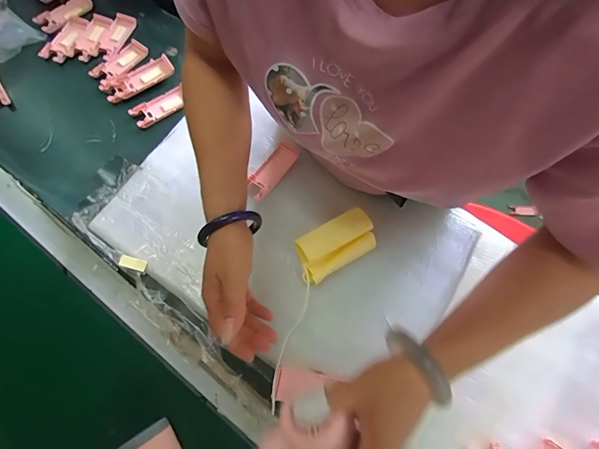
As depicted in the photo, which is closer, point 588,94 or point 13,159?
point 588,94

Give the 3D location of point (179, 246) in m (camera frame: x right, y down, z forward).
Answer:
(-0.175, 0.033, 0.491)

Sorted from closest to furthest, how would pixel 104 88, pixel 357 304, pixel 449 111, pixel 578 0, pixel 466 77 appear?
pixel 578 0, pixel 466 77, pixel 449 111, pixel 357 304, pixel 104 88

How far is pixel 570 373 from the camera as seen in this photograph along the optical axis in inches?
17.96

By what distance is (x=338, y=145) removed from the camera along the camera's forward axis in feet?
1.048

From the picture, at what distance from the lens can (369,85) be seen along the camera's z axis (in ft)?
0.880

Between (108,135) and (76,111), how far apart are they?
0.075 m

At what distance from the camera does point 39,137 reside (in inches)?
21.55

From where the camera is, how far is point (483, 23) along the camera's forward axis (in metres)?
0.184

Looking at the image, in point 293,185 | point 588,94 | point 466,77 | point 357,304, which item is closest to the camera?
point 588,94

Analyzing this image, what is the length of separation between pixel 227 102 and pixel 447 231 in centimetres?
37.0

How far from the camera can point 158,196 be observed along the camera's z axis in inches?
20.44

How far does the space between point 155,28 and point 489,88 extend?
65.5cm

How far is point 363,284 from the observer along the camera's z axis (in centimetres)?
49.2

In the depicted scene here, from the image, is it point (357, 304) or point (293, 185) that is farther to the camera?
point (293, 185)

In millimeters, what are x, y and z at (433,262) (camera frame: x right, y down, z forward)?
(200, 57, 500)

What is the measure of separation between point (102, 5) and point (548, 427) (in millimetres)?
1003

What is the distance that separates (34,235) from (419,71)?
1.775 ft

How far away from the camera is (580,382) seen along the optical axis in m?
0.445

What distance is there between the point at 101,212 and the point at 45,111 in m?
0.234

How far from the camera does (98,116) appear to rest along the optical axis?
57.3cm

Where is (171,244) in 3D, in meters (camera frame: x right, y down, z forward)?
(-0.186, 0.029, 0.492)

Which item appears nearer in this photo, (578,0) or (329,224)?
(578,0)
